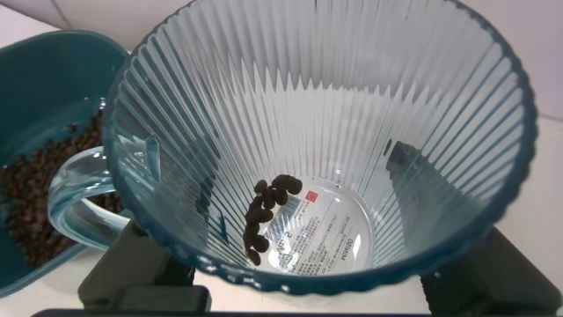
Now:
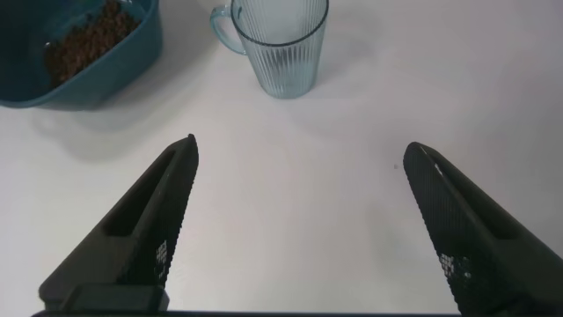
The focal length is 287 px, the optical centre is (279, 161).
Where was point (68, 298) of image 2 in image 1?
on the gripper
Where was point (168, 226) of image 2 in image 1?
on the gripper
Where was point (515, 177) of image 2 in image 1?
out of view
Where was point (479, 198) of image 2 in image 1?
on the gripper
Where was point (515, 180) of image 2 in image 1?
out of view
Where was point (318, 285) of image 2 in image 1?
out of view
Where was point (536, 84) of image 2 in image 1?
out of view
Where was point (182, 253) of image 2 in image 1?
out of view
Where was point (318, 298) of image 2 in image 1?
out of view
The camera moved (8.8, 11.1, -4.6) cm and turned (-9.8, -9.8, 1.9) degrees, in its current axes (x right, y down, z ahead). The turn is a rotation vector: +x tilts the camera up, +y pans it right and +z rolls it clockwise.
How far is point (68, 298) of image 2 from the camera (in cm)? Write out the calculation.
Match in image 1: it moves with the camera, so can't triangulate
Estimated depth ≈ 6.1 cm
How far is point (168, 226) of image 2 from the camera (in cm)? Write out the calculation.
Match in image 1: it moves with the camera, so can't triangulate
Estimated depth ≈ 9.4 cm
